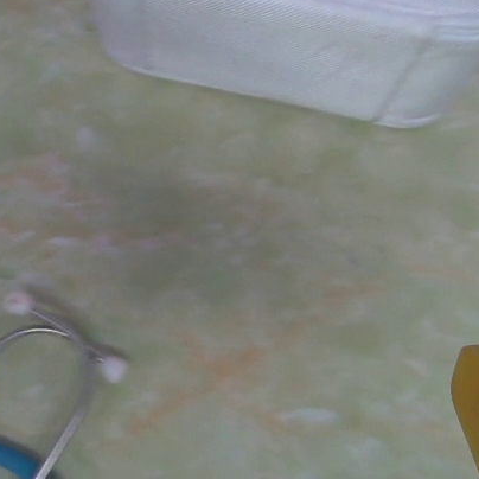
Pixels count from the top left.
How far from the tips of my gripper is the white lidded box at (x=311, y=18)? No need to be exact. Reply in plain English.
Answer:
The straight-line distance between the gripper tips and the white lidded box is 20 cm.
